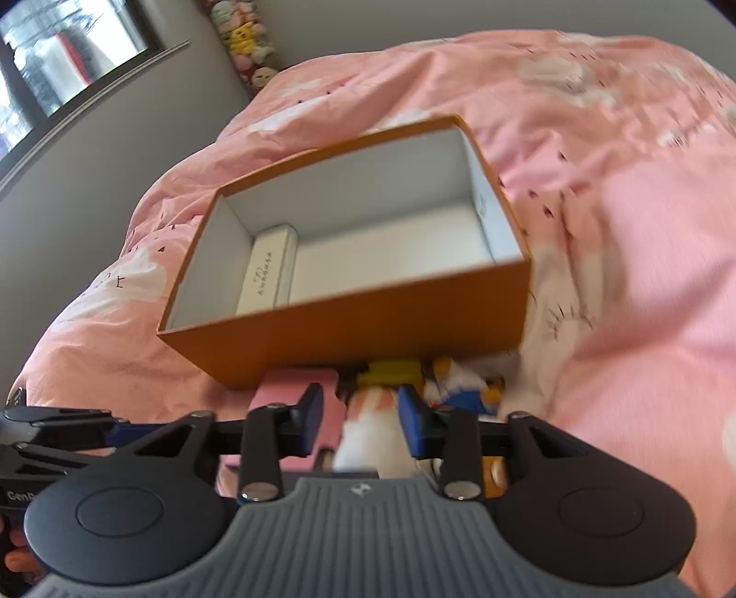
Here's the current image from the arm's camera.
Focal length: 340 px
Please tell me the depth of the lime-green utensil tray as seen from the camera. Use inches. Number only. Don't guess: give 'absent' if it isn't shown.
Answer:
absent
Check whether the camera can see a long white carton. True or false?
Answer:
True.
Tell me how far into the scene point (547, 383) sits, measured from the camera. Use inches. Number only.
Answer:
9.6
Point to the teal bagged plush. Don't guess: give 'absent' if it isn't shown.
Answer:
absent
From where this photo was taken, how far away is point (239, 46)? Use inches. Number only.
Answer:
57.1
